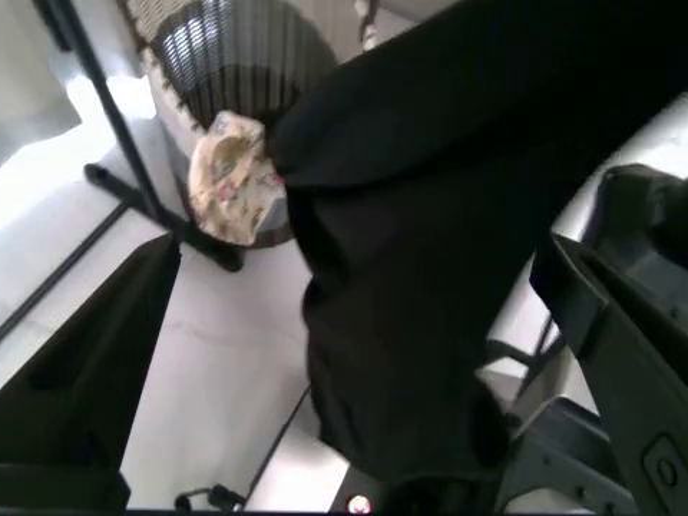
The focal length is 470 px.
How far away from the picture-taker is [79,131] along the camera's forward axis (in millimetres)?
994

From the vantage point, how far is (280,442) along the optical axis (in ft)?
1.89

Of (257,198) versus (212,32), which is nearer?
(257,198)

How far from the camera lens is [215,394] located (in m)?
0.83

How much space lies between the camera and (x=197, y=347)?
86.6 cm

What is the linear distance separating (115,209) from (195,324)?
0.32m

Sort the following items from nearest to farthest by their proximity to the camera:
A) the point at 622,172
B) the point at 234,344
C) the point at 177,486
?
the point at 622,172 → the point at 177,486 → the point at 234,344

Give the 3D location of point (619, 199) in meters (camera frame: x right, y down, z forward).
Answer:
(0.262, -0.055, 0.457)

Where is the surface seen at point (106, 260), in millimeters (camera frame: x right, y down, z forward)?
(-478, 5, 918)

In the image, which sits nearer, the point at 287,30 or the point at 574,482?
the point at 574,482

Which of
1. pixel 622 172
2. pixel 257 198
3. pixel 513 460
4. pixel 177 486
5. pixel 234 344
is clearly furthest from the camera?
pixel 234 344

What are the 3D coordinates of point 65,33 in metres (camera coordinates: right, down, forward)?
(-0.341, -0.275, 0.551)

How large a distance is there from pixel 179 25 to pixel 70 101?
0.32m

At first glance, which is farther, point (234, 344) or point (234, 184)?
point (234, 344)

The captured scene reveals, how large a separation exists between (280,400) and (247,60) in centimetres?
69.9

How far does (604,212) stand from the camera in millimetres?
458

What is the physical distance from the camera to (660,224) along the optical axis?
0.43m

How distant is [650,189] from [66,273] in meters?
0.95

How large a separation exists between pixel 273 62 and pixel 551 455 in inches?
34.73

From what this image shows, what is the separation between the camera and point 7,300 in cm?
85.3

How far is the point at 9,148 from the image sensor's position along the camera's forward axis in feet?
2.96

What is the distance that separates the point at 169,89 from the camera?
551 millimetres

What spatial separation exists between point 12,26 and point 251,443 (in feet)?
2.73
